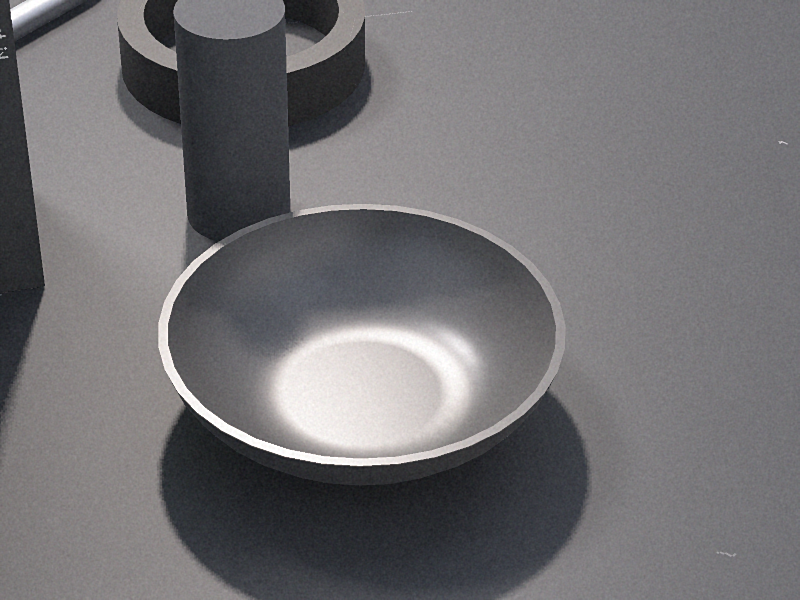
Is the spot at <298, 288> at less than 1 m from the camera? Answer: yes
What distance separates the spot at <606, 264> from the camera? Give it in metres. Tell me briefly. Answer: 0.720 m from the camera.
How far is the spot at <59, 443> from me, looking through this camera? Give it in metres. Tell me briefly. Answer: Maybe 0.646 m.
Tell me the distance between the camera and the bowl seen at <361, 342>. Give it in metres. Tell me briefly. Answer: Close to 0.679 m.
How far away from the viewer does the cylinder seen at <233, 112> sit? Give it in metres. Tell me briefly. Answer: 0.692 m, roughly.
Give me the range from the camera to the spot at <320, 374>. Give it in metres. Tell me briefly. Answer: 0.667 m, roughly.
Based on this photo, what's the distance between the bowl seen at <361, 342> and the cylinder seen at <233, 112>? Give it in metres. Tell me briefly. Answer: I'd say 0.089 m.
